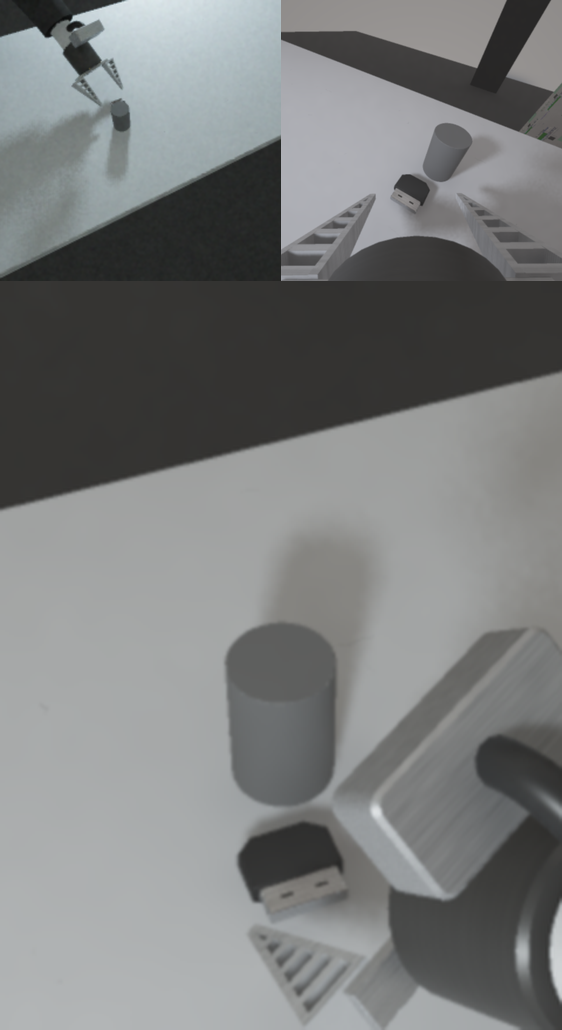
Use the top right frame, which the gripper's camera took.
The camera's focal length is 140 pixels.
The image puts the plug near (410, 192) at a depth of 14.3 centimeters.
Taking depth into account, the cylinder near (446, 151) and the plug near (410, 192) are 5.6 centimeters apart.
The estimated distance from the spot at (465, 112) to the spot at (337, 186) is 27.3 centimeters.
The depth of the cylinder near (446, 151) is 13.6 centimeters.
The z-distance from the camera to the spot at (337, 186) is 14.2 centimeters.
In camera coordinates, the spot at (381, 92) has a depth of 30.9 centimeters.
In this image, the spot at (505, 114) is behind the spot at (530, 183) by roughly 192.3 centimeters.
